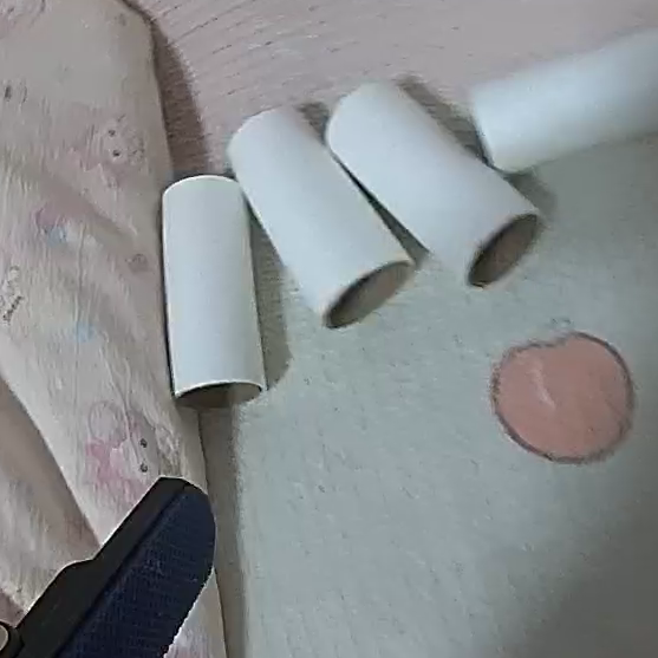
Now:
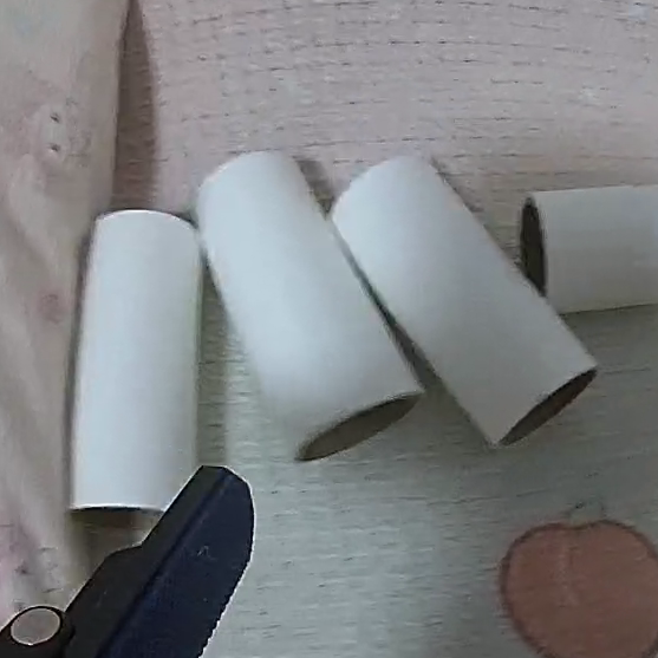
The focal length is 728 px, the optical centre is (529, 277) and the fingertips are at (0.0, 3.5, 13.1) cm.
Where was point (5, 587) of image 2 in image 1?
[132, 456]
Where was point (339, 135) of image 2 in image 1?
[333, 76]
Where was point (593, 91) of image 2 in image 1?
out of view
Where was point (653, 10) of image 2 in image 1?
out of view
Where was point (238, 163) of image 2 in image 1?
[249, 124]
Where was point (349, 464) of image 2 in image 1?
[372, 323]
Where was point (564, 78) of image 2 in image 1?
out of view
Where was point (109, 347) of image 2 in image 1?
[184, 279]
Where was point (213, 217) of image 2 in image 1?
[241, 168]
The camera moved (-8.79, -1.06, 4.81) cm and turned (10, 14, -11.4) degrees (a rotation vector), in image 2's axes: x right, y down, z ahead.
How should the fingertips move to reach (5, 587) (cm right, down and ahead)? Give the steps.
Same point in image 1: (132, 456)
Lens distortion: too large to triangulate
Depth by eye: about 14.9 cm
Right of the camera: about -14.5 cm
Down from the camera: about 8.6 cm
From the fingertips = (right, down, depth) - fingertips = (-14.5, 8.6, 14.9) - (0.0, 3.5, 13.1) = (-14.5, 5.1, 1.8) cm
Between the fingers? no
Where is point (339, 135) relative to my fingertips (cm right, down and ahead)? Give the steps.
Same point in image 1: (333, 76)
Lens distortion: noticeable, but triangulation still works here
With the camera's turn undone = (333, 76) rotated by (-10, -14, 11.4) degrees = (173, 141)
Disparity in x = 173 - 339 = -166 px
Pixels from centre = 173 - 529 = -356 px
Depth = (focal length * move right - pixels from centre * move ahead) / disparity = (728 * (-8.79) - (-356) * 4.81) / (-166) = (-6399.12 - (-1712.36)) / (-166) = -4686.76 / (-166) = 28.2 cm
Right of the camera: about -7.6 cm
Down from the camera: about -5.7 cm
From the fingertips = (right, down, depth) - fingertips = (-7.6, -5.7, 28.2) - (0.0, 3.5, 13.1) = (-7.6, -9.2, 15.1) cm
Between the fingers? no
